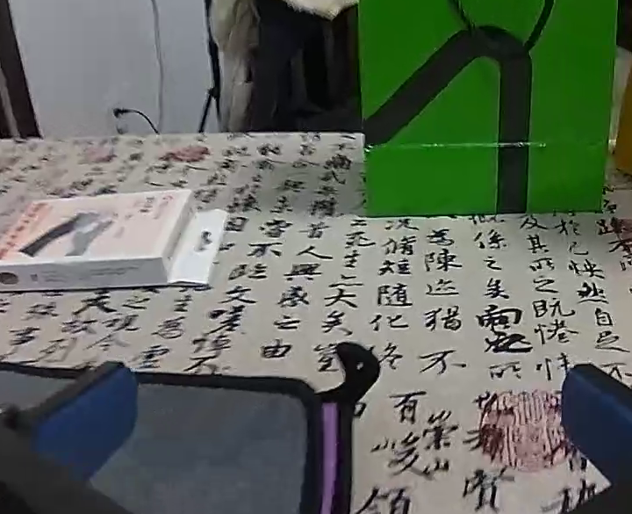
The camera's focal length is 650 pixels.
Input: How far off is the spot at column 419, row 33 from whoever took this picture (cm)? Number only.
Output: 38.7
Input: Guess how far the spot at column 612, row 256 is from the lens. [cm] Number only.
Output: 37.5
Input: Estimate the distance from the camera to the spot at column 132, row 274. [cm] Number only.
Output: 38.5
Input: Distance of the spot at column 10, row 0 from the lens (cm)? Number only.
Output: 113.3
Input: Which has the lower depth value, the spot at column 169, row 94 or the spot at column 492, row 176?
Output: spot at column 492, row 176
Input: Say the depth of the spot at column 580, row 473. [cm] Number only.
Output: 24.0
